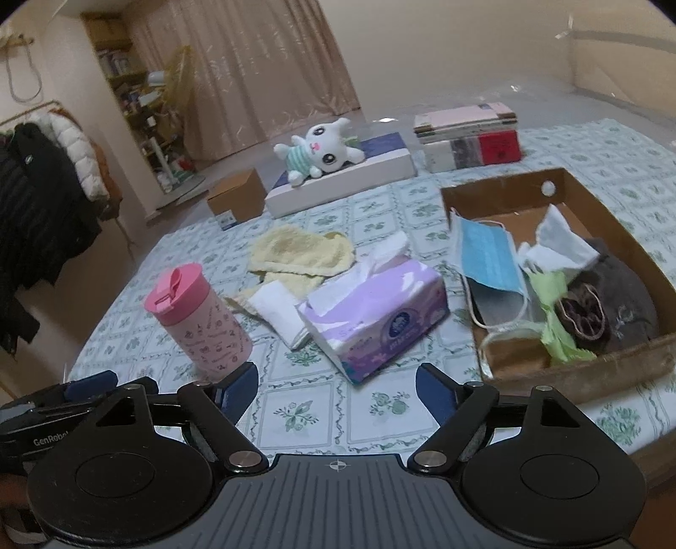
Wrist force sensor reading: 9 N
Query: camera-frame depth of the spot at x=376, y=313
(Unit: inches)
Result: The spot at x=376, y=313 sits about 11.3in away.
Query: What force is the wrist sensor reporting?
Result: 9 N
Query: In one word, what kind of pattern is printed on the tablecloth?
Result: Floral
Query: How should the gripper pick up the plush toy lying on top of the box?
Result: Grip it gently around its soft body and lift it straight up.
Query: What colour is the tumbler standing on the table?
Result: The tumbler is pink.
